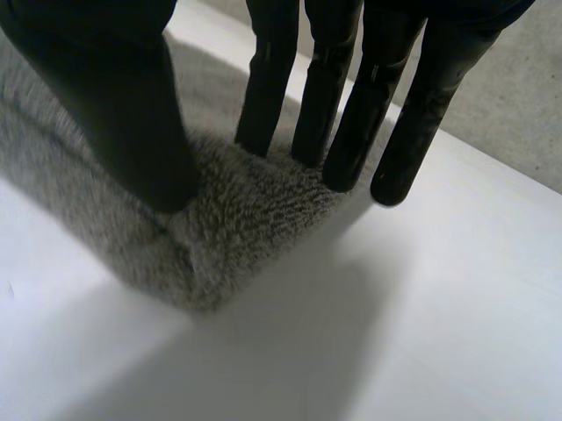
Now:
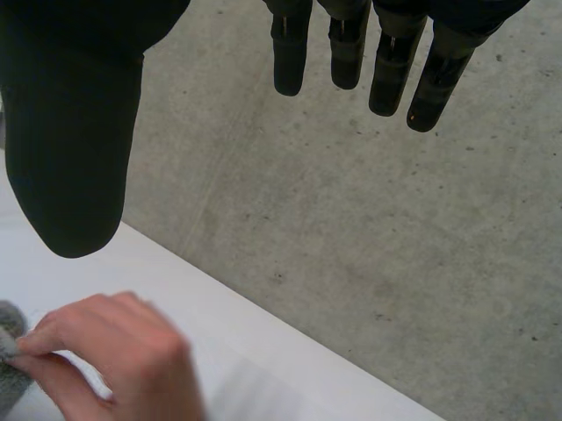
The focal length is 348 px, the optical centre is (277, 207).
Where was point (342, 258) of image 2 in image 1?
[549, 44]
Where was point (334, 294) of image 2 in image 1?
[526, 96]
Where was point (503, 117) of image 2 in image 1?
out of view
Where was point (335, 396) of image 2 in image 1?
[523, 193]
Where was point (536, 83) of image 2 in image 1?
out of view
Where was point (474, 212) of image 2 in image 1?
out of view
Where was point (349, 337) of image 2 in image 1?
[539, 151]
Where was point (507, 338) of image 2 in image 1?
out of view
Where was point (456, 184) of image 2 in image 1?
out of view
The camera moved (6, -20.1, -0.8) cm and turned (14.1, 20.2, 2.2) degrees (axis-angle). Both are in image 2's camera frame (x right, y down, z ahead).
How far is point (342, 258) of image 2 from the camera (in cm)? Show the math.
Match in image 1: (549, 44)
Lens distortion: small
Corrected for the turn = (549, 44) rotated by (-14.1, -20.2, -2.2) degrees = (374, 152)
Disparity in y = 152 − 258 = -106 px
Pixels from centre = 152 − 207 = -55 px
Depth = (focal length × move down − pixels from centre × move ahead) / disparity = (348 × (-20.1) − (-55) × (-0.8)) / (-106) = (-6994.8 − 44) / (-106) = -7038.8 / (-106) = 66.4 cm
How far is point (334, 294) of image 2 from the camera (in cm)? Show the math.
Match in image 1: (526, 96)
Lens distortion: small
Corrected for the turn = (526, 96) rotated by (-14.1, -20.2, -2.2) degrees = (364, 190)
Disparity in y = 190 − 294 = -104 px
Pixels from centre = 190 − 207 = -17 px
Depth = (focal length × move down − pixels from centre × move ahead) / disparity = (348 × (-20.1) − (-17) × (-0.8)) / (-104) = (-6994.8 − 13.6) / (-104) = -7008.4 / (-104) = 67.4 cm
